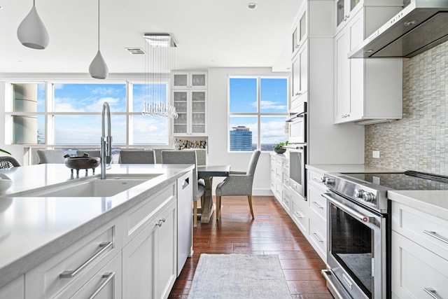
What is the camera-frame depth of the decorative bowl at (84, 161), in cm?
166.8
